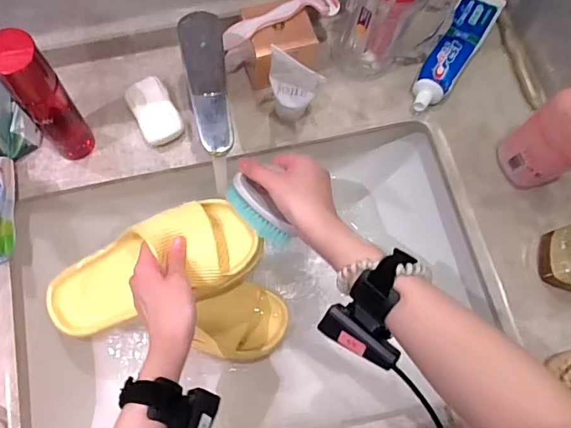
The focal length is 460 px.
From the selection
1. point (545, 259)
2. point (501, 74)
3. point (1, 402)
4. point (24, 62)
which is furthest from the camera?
point (501, 74)

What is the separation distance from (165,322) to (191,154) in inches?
8.15

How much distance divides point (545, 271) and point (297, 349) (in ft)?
0.989

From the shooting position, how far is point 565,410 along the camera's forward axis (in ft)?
0.998

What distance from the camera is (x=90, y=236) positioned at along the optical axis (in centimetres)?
62.3

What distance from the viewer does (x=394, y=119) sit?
575 millimetres

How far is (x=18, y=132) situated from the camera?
19.36 inches

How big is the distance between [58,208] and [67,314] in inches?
6.72

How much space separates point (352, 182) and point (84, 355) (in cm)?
44.6

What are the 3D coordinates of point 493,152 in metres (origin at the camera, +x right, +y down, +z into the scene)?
(0.238, -0.071, 0.578)

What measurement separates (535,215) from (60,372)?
0.581 meters

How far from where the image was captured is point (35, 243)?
0.560m

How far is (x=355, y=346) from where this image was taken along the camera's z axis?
409mm

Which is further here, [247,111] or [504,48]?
[504,48]

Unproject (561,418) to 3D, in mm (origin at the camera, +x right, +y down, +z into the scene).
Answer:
(163, 123, 300)

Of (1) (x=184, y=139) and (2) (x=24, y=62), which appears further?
(1) (x=184, y=139)

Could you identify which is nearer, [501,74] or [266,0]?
[266,0]

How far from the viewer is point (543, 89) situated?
0.617m

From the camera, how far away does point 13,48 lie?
0.362 meters

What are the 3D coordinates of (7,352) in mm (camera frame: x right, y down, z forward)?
(-289, 144, 445)

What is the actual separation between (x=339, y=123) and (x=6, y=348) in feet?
1.477

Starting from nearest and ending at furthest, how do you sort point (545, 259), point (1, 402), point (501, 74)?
point (1, 402) → point (545, 259) → point (501, 74)

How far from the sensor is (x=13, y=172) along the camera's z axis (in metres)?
0.487
